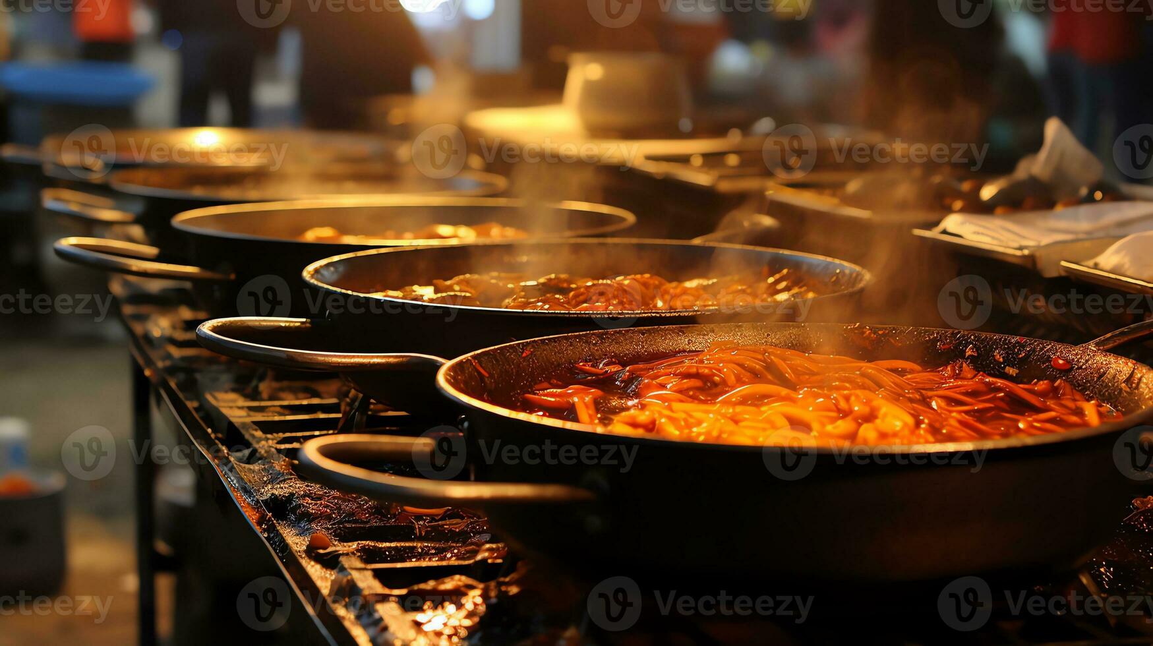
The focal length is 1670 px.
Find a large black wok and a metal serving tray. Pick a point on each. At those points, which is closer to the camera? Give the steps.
Large black wok: at (497, 327), depth ≈ 110.5 cm
Metal serving tray: at (1022, 256), depth ≈ 128.5 cm
Depths: 110.5 < 128.5
Answer: large black wok
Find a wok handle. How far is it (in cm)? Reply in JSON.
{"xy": [407, 488], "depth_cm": 85.4}
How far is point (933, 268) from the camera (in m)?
1.42
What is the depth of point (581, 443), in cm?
86.0
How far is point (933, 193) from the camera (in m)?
1.54
